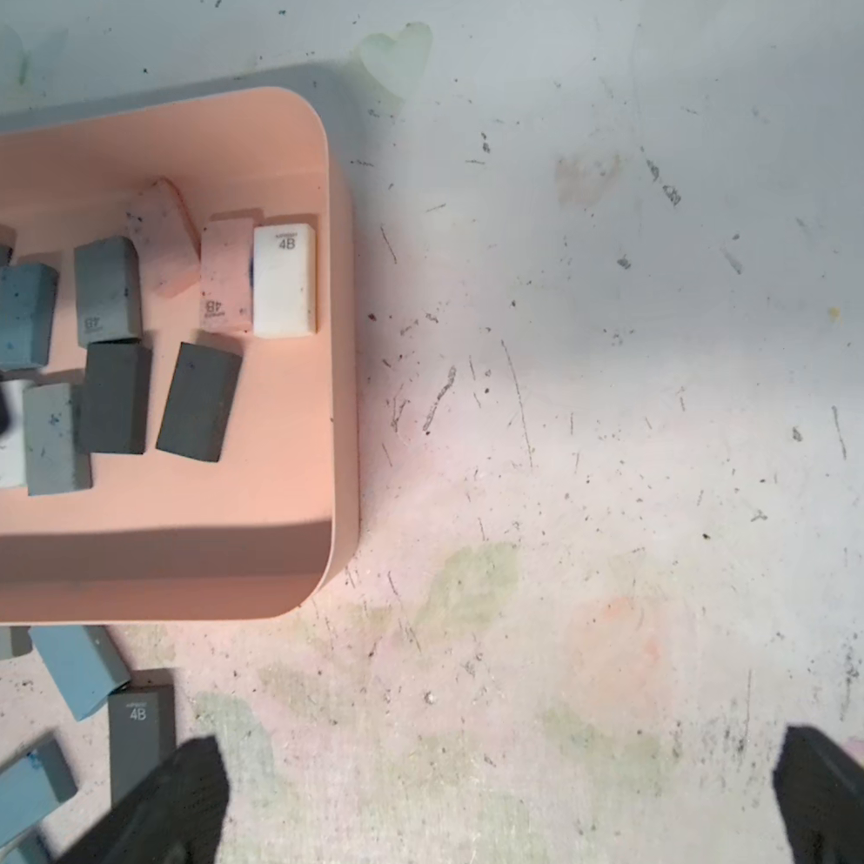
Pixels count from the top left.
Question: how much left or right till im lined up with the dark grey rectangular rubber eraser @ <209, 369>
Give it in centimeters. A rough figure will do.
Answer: 12 centimeters to the left

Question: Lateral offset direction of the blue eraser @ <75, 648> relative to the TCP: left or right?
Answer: left

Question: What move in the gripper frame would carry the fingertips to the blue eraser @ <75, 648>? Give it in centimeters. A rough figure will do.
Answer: 18 centimeters to the left, then 11 centimeters down, then 12 centimeters forward

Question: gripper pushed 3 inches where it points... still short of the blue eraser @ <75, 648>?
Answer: yes

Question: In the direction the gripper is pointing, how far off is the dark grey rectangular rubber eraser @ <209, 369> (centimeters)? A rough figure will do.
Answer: around 18 centimeters

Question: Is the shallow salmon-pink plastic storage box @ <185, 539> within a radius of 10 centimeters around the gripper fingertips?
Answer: no

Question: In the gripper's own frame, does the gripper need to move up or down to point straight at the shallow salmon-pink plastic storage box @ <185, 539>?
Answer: down

